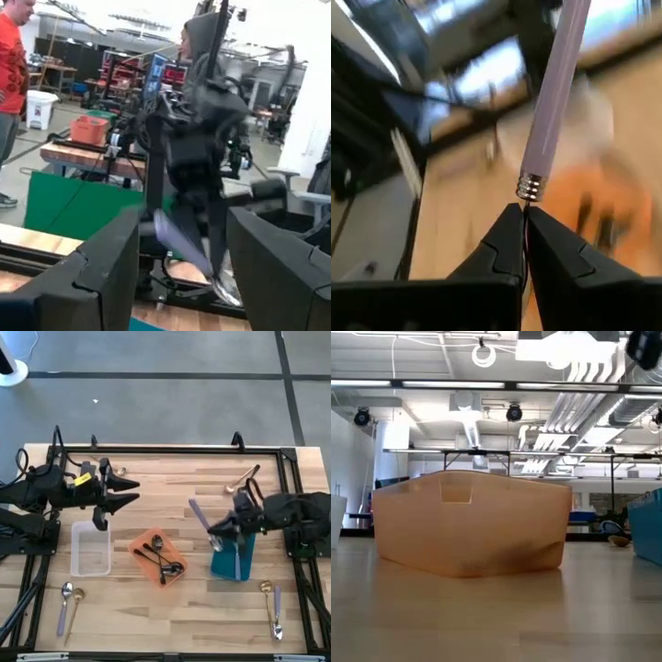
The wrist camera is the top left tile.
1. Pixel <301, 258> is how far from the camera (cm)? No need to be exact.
7cm or so.
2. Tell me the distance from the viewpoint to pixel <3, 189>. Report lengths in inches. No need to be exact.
Estimated at 122in.
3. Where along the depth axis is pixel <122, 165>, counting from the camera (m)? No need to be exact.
Somewhere near 1.71m.
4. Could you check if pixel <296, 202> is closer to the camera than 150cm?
no
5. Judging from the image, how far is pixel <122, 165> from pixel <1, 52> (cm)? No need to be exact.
They're about 121cm apart.
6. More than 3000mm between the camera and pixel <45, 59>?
yes
